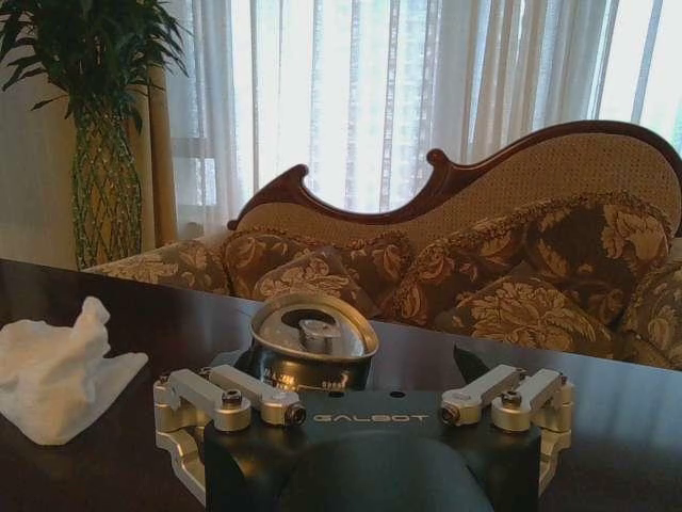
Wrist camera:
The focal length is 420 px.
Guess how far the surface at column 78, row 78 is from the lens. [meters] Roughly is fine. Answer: 1.7
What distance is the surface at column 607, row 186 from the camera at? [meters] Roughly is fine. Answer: 1.3
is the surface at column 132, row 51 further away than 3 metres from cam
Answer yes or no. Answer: no
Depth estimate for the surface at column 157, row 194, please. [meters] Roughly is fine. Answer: 2.5
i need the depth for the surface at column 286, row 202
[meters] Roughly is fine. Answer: 1.7
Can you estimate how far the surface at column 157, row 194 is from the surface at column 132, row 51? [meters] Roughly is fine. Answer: 1.0
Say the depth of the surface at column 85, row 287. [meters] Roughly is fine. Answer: 0.5
